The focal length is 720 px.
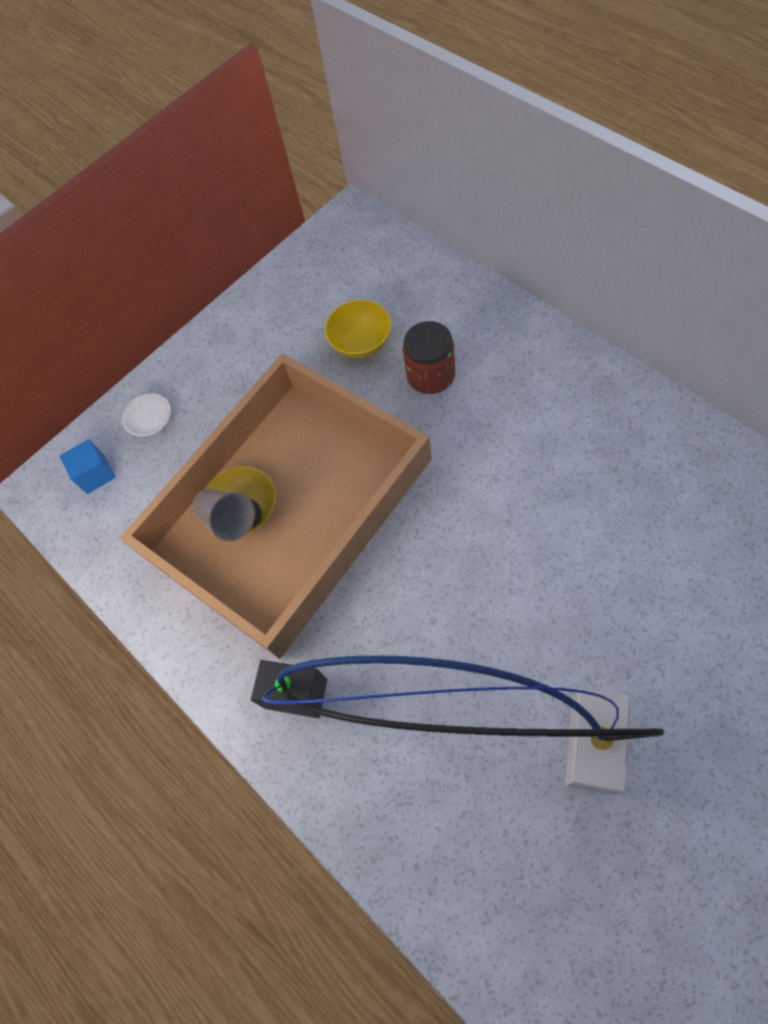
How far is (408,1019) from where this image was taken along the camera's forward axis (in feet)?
4.71

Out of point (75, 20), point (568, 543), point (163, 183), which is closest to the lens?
point (568, 543)

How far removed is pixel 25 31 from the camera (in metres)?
2.94

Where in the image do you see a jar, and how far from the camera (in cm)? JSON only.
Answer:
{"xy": [429, 357], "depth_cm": 114.1}

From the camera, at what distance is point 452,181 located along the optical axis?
3.998 feet

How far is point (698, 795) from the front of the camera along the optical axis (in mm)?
937

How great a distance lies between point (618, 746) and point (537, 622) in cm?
21.2

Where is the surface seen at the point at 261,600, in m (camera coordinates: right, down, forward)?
(-0.189, 0.136, 1.110)

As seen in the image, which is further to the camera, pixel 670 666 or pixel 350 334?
pixel 350 334

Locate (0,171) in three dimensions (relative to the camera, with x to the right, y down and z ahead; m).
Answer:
(-1.388, -1.232, 2.607)

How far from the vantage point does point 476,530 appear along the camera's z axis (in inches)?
44.11

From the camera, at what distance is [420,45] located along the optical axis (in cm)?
105.4

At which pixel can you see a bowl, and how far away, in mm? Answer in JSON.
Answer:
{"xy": [358, 328], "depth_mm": 1298}

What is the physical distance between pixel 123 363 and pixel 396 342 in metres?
0.69

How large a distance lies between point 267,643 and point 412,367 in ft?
1.62

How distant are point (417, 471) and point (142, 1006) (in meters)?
1.27

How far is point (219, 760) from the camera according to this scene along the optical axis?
167.9cm

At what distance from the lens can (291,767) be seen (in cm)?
100.8

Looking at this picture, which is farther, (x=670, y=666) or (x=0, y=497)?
(x=0, y=497)
